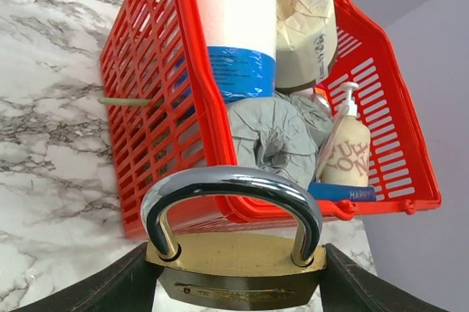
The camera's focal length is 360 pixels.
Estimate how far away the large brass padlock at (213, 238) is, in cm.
11.6
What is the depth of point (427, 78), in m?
0.800
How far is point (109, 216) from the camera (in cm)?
42.4
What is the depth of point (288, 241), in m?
0.133
